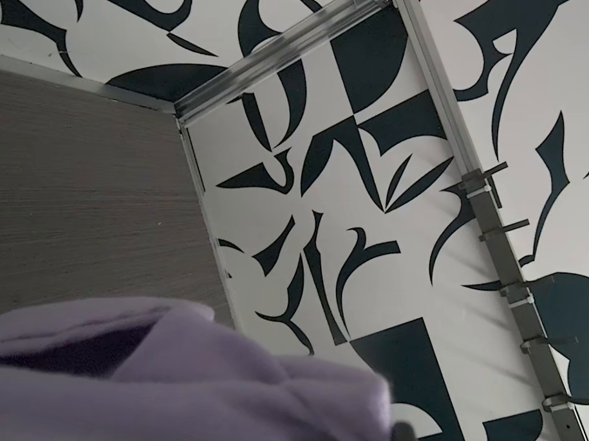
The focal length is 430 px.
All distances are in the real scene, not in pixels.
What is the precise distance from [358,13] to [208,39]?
9.49 inches

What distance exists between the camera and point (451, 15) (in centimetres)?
61.8

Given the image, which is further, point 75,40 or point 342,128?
point 342,128

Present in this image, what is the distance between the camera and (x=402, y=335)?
2.209 feet

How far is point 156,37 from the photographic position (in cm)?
66.9

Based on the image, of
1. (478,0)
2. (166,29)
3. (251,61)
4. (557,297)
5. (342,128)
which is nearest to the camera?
(557,297)

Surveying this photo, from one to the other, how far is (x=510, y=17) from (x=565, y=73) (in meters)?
0.113

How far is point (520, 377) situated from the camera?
0.583m

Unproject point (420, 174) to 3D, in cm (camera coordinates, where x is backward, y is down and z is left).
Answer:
(-64.9, -6.8, -20.1)

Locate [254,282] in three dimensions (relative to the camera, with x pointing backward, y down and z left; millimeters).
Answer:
(-815, 104, 63)

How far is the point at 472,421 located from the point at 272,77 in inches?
24.68

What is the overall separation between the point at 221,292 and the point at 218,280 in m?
0.019

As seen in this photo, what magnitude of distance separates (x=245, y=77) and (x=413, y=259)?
41.7cm

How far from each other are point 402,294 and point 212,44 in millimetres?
481

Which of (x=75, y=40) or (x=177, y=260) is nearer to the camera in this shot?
(x=75, y=40)

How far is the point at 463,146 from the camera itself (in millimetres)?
591

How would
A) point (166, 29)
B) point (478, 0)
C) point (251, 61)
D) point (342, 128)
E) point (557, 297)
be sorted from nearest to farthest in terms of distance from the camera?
point (557, 297) < point (478, 0) < point (166, 29) < point (342, 128) < point (251, 61)

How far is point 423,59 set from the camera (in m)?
0.617

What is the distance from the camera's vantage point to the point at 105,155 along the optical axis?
66.4cm

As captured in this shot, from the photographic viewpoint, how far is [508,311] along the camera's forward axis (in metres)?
0.589

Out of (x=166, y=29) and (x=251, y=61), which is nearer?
(x=166, y=29)

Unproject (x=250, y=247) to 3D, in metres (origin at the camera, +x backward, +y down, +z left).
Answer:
(-0.817, 0.045, 0.071)

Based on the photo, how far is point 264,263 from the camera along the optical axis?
804mm
